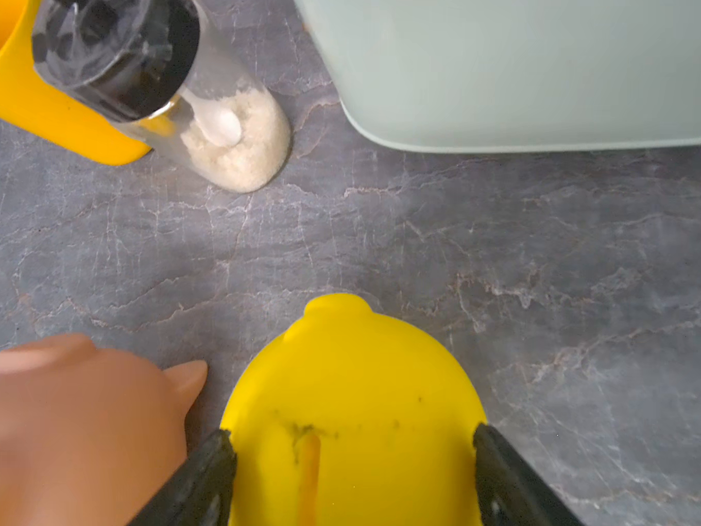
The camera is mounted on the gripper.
How much distance separates the camera from the glossy yellow plastic piggy bank at (351, 395)? Roughly is fine. 10 cm
Find the depth of the spot at pixel (682, 391). Roughly is fine. 15 cm
From where the camera is, is the spot at pixel (536, 26) the more distant one compared to the spot at pixel (338, 40)? No
Estimate how far from the lens the spot at pixel (495, 16) is. Roughly is fine. 9 cm
The glossy yellow plastic piggy bank at (351, 395) and the spot at pixel (338, 40): distance? Roughly is fine. 11 cm
Of the spot at pixel (169, 94) and the spot at pixel (175, 455), which is a longer way from the camera? The spot at pixel (175, 455)
What's the range from the camera to the spot at pixel (330, 398)? Roughly is fine. 9 cm
